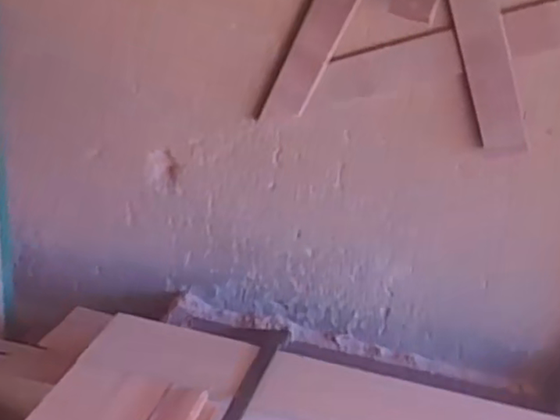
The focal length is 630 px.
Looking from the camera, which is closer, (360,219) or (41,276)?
(360,219)

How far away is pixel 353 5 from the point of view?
2.866 ft

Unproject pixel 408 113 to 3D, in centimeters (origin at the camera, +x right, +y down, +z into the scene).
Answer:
(19.4, -14.6, 93.3)

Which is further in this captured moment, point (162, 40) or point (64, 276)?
point (64, 276)

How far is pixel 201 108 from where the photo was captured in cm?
104.3

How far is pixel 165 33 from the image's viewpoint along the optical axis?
3.299 feet

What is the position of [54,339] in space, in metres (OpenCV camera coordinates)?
(-0.391, 0.226, 1.170)

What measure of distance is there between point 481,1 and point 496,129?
184mm

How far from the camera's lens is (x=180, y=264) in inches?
47.41

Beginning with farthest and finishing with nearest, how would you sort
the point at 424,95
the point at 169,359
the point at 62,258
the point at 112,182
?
the point at 62,258
the point at 112,182
the point at 169,359
the point at 424,95

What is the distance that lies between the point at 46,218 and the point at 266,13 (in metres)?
0.61

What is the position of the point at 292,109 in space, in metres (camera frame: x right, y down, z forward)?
(0.020, -0.155, 0.975)

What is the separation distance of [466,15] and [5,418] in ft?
3.17

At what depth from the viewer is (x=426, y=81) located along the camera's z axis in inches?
35.32

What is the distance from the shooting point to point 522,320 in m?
1.01

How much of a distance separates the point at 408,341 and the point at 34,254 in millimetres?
745

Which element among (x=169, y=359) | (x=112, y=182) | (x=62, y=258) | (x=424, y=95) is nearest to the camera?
(x=424, y=95)

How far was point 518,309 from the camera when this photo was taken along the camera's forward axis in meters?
1.01

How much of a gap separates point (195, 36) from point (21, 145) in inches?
16.21

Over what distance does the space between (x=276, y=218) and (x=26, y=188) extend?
47.9 cm

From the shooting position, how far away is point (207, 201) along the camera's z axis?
3.696 ft

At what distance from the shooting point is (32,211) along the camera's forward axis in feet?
4.12

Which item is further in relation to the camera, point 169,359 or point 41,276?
point 41,276
